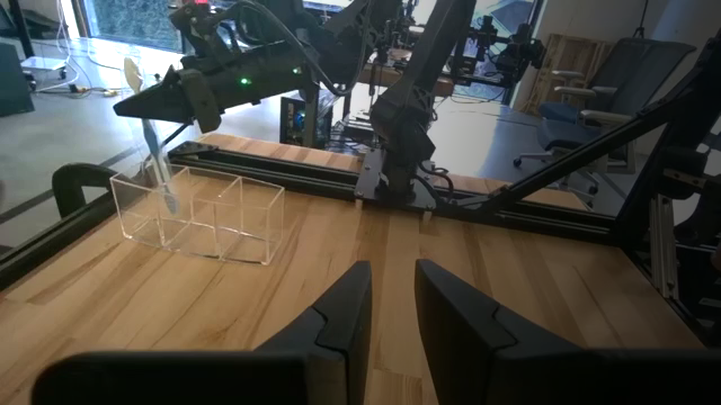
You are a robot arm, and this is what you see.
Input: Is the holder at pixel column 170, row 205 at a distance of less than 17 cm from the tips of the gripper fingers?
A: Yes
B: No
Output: B
